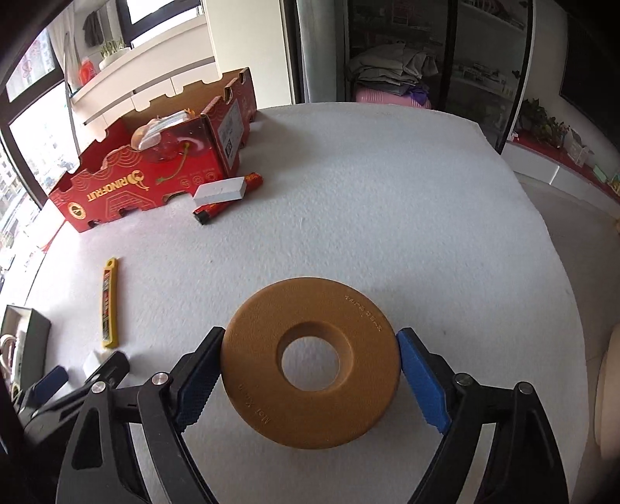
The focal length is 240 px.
<question>Looking at this photo, is the point at (184, 256) or the point at (352, 306) farther from where the picture was taken?</question>
<answer>Between the point at (184, 256) and the point at (352, 306), the more distant from the lens is the point at (184, 256).</answer>
<question>Where along the depth axis is the point at (223, 452), counting from the camera?</question>
<answer>The point at (223, 452) appears at a camera distance of 0.103m.</answer>
<question>Is the point at (352, 439) nearer than 0.14m to the camera or not? Answer yes or no.</question>
<answer>Yes</answer>
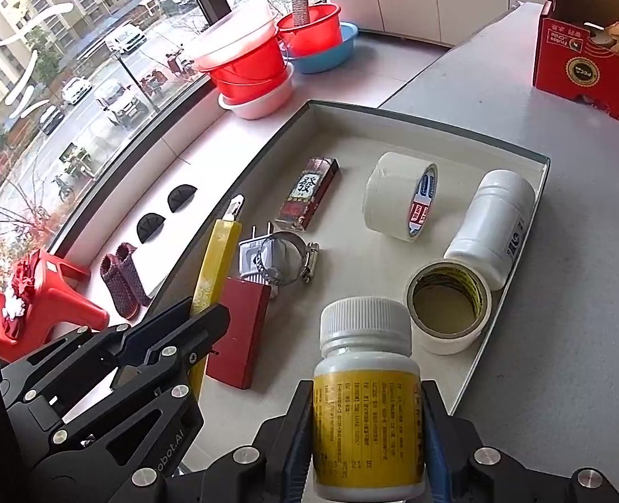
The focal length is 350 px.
<question>Looking at this photo, is the point at (255, 318) or the point at (156, 410) farther from where the picture was taken?</question>
<answer>Between the point at (255, 318) and the point at (156, 410), the more distant from the lens is the point at (255, 318).</answer>
<question>Where along the depth axis is the point at (160, 469), counting from the camera?</question>
<answer>The point at (160, 469) appears at a camera distance of 0.090m.</answer>
<question>Is the point at (545, 219) nearer than 0.3m to the camera or not? Answer yes or no.</question>
<answer>Yes</answer>
